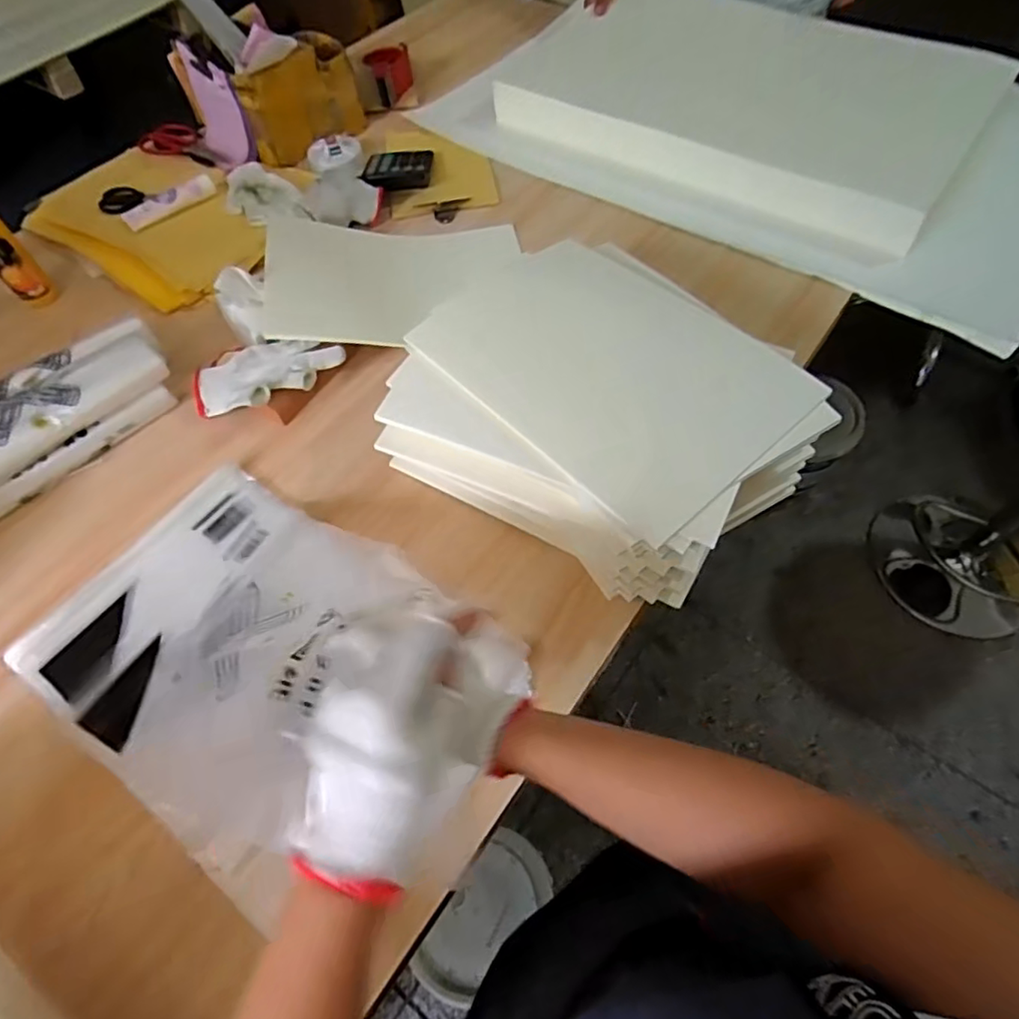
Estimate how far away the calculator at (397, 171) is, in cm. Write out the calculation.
Edges: (361, 176), (432, 171)
Actual size ≈ 12.3 cm
Apparent size = sqrt((432 - 361)^2 + (176 - 171)^2) = 71 px
Focal length ≈ 600 px
Distance from the camera = focal length * actual size / apparent size = 600 * 12.3 / 71 = 103.9 cm
